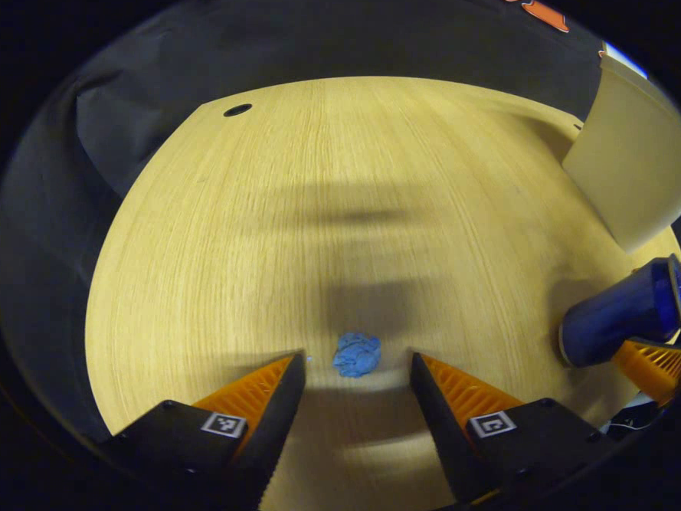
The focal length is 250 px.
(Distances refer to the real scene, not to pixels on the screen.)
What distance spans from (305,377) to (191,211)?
0.601ft

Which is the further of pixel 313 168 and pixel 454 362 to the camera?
pixel 313 168

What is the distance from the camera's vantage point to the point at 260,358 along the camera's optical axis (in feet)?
0.430

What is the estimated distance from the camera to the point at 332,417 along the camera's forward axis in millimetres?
111

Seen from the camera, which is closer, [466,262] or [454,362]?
[454,362]

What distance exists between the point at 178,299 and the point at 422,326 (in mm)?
173

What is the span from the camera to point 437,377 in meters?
0.098

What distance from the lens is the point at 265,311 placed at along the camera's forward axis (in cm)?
14.6

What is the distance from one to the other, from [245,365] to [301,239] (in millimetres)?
103

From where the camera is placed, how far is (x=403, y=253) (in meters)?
0.159

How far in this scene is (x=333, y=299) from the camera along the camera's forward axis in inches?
5.79

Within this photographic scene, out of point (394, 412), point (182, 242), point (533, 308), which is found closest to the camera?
point (394, 412)

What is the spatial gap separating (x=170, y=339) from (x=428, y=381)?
0.173 metres

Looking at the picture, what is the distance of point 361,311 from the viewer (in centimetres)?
14.2

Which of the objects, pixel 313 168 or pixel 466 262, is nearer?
pixel 466 262

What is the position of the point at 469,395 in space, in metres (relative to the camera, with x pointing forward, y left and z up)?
(0.079, -0.054, -0.069)

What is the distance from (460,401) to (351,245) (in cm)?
12.4

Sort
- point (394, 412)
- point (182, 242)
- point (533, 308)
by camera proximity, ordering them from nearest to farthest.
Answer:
point (394, 412) < point (533, 308) < point (182, 242)

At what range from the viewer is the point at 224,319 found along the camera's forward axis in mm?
145

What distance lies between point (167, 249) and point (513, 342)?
0.278 m

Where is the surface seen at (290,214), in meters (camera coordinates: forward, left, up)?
(0.180, 0.038, 0.035)

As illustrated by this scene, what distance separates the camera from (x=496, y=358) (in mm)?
119

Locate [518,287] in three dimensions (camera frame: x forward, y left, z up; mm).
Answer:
(140, -127, -26)
